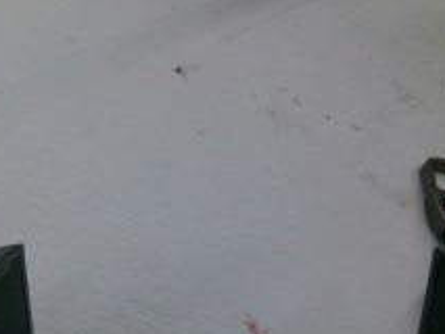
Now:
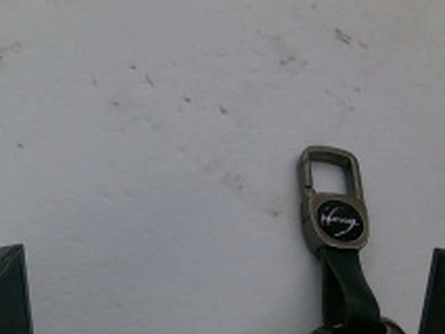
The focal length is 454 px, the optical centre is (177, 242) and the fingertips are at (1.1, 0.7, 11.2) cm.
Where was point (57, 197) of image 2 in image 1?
[230, 171]
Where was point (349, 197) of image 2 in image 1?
out of view
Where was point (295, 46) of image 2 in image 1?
[412, 89]
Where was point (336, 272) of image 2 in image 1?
out of view
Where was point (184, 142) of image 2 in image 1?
[327, 146]
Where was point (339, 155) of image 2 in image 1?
out of view
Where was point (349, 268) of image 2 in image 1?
out of view
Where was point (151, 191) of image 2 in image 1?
[302, 176]
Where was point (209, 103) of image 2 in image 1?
[345, 121]
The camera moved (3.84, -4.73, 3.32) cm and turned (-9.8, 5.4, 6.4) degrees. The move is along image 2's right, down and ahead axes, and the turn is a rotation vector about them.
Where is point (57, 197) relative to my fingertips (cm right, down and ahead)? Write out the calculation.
In image 1: (230, 171)
Lens distortion: small
Without the rotation = (230, 171) rotated by (9.8, -5.4, -6.4) degrees = (175, 86)
Parallax in x = 175 − 57 = 118 px
Pixels from centre = 175 − 177 = -2 px
Depth = (focal length × move right − pixels from centre × move ahead) / parallax = (454 × 3.84 − (-2) × 3.32) / 118 = (1743.36 − (-6.64)) / 118 = 1750 / 118 = 14.8 cm
Right of the camera = (x − centre x) × depth / focal length = (57 − 177) × 14.8 / 454 = -3.9 cm
Down from the camera = (y − centre y) × depth / focal length = (197 − 242) × 14.8 / 454 = -1.5 cm
Offset = (right, down, depth) − fingertips = (-3.9, -1.5, 14.8) − (1.1, 0.7, 11.2) = (-5.0, -2.2, 3.6) cm
Would the fingertips close on that exact spot? no
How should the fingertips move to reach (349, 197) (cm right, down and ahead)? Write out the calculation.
In image 1: out of view, so can't triangulate
Depth by eye ≈ 15.2 cm
Right of the camera = (x − centre x) × depth / focal length = (349 − 177) × 15.2 / 454 = 5.8 cm
Down from the camera = (y − centre y) × depth / focal length = (197 − 242) × 15.2 / 454 = -1.5 cm
Offset = (right, down, depth) − fingertips = (5.8, -1.5, 15.2) − (1.1, 0.7, 11.2) = (4.7, -2.2, 4.0) cm
Would the fingertips close on that exact spot? no
